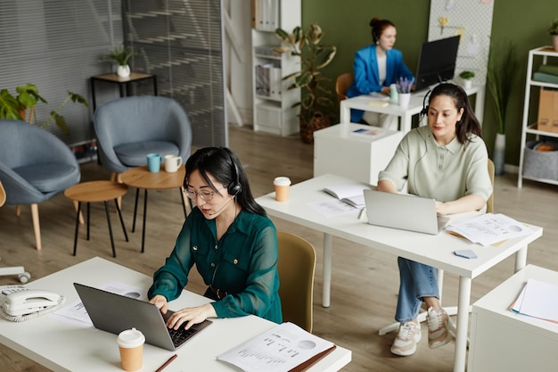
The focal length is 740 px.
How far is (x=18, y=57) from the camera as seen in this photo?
6.16 m

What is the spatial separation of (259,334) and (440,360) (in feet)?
4.69

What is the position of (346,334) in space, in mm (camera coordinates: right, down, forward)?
(333, 737, 3686)

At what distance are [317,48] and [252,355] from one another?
5.35 m

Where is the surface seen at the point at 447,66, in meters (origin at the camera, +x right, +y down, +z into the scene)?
(1.35, -0.96, 6.00)

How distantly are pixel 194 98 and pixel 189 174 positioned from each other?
4.26 meters

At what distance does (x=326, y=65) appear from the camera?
740cm

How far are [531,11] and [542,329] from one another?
3989mm

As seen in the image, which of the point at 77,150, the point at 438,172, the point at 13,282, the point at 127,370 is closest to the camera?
the point at 127,370

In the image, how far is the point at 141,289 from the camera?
2.63 m

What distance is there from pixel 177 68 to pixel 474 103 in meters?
2.65

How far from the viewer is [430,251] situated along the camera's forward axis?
9.58ft

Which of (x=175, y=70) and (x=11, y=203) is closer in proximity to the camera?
(x=11, y=203)

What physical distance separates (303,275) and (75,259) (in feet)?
7.67

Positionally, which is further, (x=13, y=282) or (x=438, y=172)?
(x=13, y=282)

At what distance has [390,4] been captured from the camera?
21.9 feet

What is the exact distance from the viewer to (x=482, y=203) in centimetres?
331

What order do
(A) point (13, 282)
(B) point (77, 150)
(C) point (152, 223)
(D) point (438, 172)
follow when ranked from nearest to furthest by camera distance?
(D) point (438, 172)
(A) point (13, 282)
(C) point (152, 223)
(B) point (77, 150)

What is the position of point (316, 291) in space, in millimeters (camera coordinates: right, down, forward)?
(212, 589, 4172)

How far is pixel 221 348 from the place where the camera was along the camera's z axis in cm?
221

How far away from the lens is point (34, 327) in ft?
7.79

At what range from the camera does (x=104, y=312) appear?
2.26 meters

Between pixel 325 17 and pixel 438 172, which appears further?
pixel 325 17
